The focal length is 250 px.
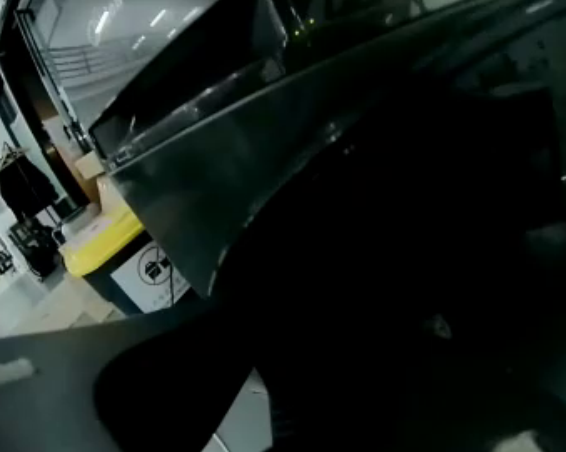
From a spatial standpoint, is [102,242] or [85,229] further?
[85,229]

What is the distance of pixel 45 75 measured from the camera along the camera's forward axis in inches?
52.24

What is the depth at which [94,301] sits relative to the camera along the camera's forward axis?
56.77 inches

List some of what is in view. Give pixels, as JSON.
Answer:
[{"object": "dark glossy door", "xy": [428, 85]}]

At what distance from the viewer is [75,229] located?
116.5cm

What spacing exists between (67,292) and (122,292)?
173.3 cm

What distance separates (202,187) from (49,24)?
2514 millimetres

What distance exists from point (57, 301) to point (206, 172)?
2.46 meters

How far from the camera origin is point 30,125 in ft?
6.08

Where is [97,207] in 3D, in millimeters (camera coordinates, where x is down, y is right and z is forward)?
(-70, -1123, 1312)

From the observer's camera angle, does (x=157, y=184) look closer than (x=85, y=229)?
Yes

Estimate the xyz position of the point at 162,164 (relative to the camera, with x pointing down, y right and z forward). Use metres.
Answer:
(-0.039, -0.079, 0.152)

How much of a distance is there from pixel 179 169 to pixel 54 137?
319.3 cm

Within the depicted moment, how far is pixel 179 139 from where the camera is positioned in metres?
0.13

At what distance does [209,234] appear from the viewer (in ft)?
0.59

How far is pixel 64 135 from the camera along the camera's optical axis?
6.738 feet

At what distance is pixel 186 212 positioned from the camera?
0.18 m

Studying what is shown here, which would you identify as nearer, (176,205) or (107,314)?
(176,205)
